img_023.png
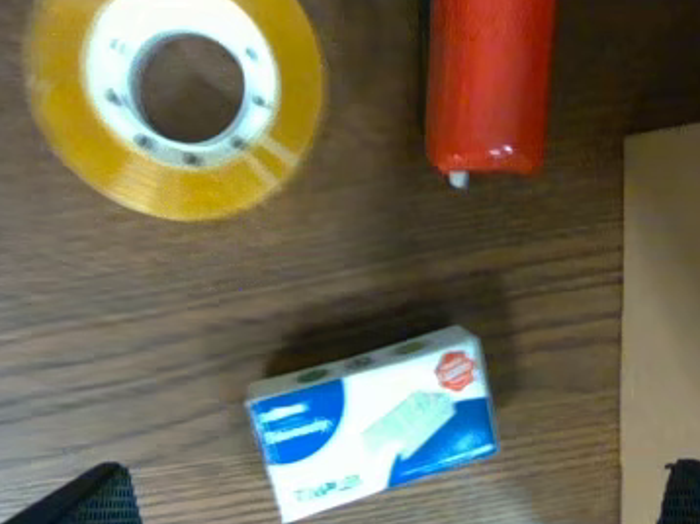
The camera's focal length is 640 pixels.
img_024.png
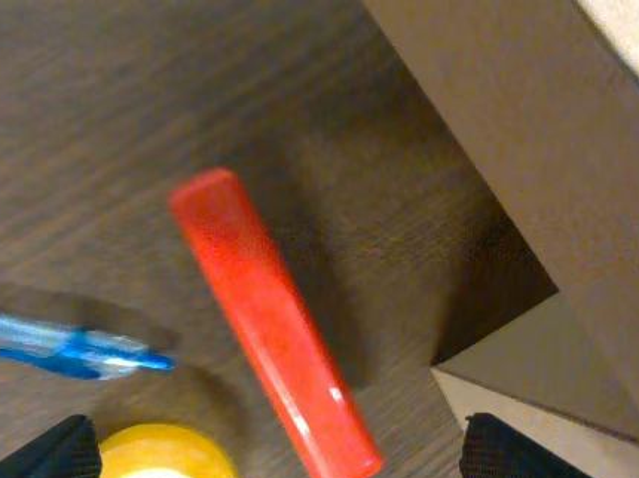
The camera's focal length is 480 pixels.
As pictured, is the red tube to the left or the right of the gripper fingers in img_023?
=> right
